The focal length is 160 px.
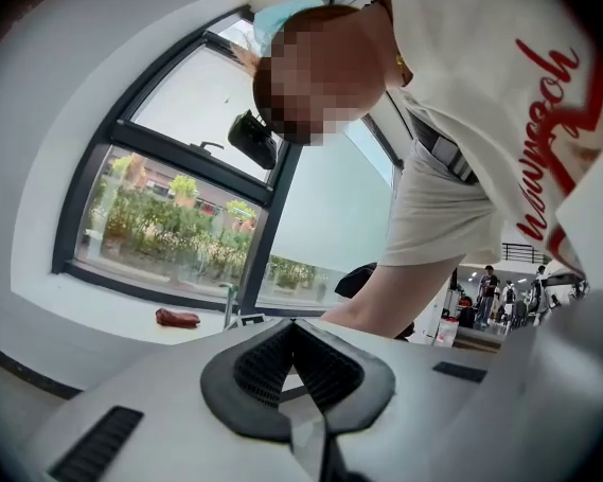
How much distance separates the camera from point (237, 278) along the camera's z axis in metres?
0.823

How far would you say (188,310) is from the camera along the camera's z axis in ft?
1.897

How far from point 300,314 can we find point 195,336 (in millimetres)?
704

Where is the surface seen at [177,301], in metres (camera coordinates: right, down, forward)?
(-0.553, 0.274, 0.575)

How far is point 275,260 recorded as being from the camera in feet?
3.144

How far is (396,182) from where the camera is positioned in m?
2.118

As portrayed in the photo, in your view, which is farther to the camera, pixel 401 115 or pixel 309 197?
pixel 401 115

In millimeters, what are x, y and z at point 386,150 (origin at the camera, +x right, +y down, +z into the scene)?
(1214, -1272, 1963)

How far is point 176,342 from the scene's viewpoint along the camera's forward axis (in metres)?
0.361

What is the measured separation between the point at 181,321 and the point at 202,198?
55.6 cm

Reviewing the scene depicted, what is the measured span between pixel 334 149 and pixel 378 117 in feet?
3.419

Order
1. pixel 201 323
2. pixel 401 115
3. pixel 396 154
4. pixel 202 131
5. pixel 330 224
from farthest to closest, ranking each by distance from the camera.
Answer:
pixel 396 154 > pixel 401 115 > pixel 330 224 > pixel 202 131 > pixel 201 323

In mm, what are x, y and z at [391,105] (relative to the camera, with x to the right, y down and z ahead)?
(1025, -1504, 1341)

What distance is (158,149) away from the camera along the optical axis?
487 millimetres

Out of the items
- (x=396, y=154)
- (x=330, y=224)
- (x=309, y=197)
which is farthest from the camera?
(x=396, y=154)

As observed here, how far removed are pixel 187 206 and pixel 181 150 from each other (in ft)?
0.848

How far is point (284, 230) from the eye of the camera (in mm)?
988

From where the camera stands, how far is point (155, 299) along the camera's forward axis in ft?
1.686

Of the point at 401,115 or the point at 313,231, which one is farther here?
the point at 401,115

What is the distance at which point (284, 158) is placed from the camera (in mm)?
874

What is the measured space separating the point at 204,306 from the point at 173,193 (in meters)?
0.557

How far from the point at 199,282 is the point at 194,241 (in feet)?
0.696
